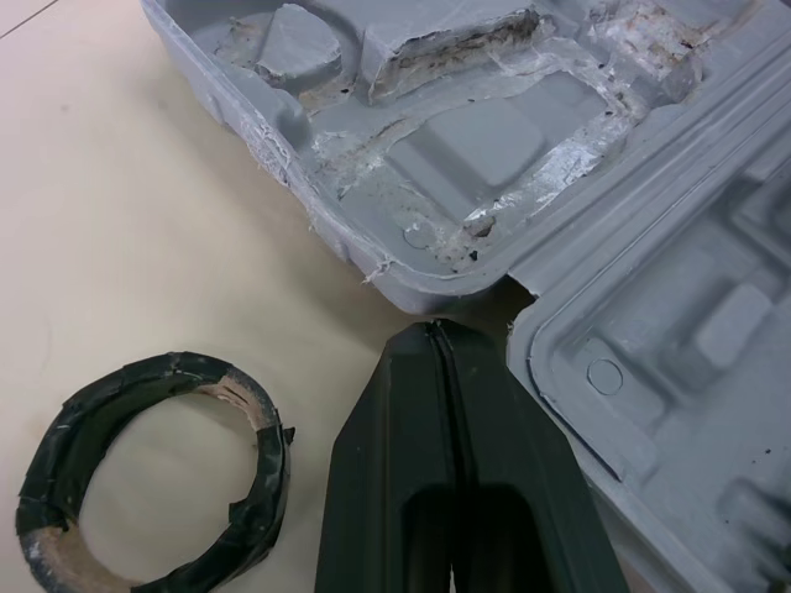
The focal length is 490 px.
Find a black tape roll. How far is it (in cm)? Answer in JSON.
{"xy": [155, 477], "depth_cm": 9.2}
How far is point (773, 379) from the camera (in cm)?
10.9
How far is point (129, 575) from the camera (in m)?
0.083
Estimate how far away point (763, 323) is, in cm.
11.6
